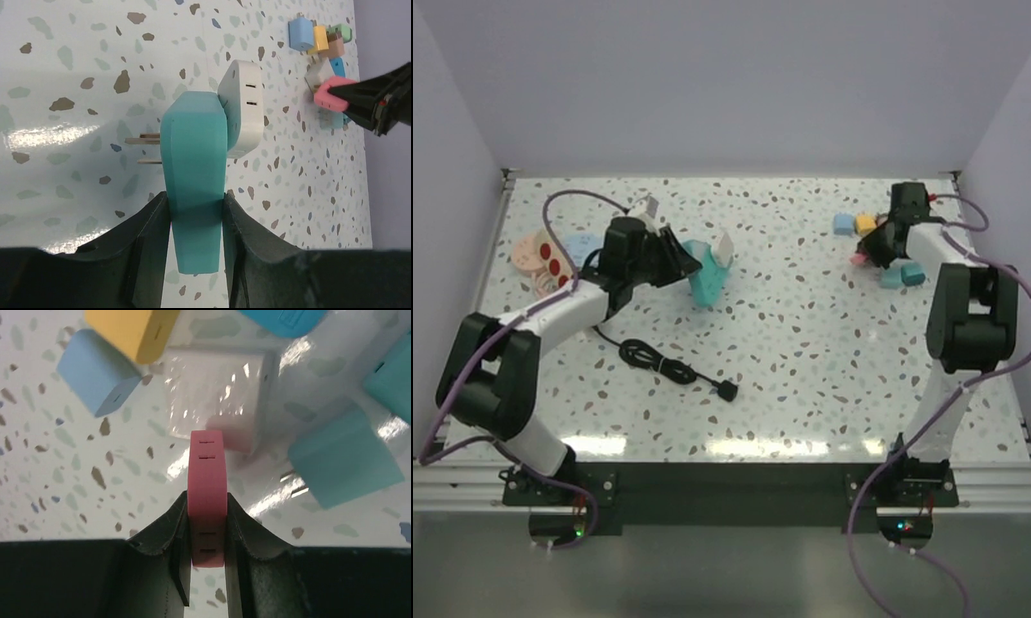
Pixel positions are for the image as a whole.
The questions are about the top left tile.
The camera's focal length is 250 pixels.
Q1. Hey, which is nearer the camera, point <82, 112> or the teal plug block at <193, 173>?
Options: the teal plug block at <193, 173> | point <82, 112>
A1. the teal plug block at <193, 173>

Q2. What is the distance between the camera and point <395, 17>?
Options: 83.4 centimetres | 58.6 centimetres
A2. 58.6 centimetres

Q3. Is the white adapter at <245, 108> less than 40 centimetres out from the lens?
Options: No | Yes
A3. Yes

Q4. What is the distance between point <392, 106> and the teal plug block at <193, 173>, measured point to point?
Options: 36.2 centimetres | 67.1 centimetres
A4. 36.2 centimetres

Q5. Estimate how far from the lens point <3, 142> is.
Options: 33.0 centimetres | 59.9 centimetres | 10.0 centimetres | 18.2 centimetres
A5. 18.2 centimetres

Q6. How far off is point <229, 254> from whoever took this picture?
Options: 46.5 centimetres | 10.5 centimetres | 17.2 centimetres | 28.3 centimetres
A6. 10.5 centimetres

